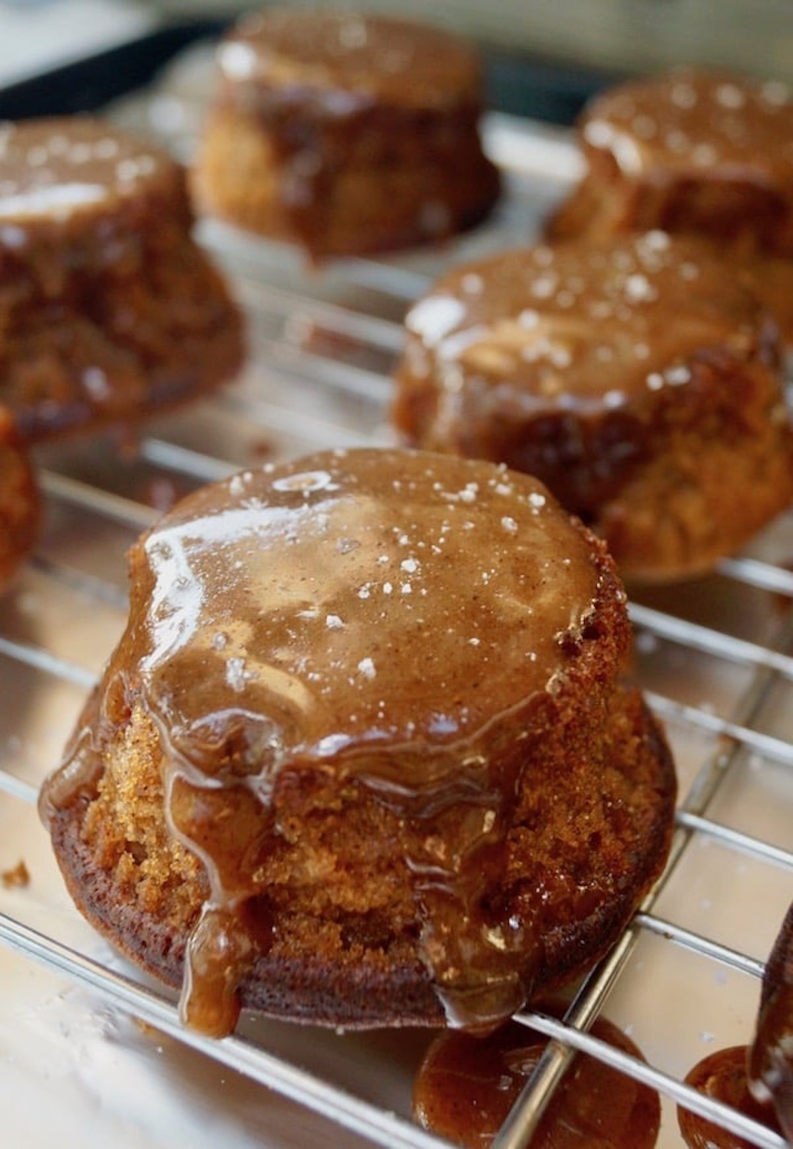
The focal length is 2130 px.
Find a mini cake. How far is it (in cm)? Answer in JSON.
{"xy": [363, 748], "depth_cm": 23.7}
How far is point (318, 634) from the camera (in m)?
0.247
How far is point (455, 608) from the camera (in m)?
0.250
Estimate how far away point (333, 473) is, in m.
0.276
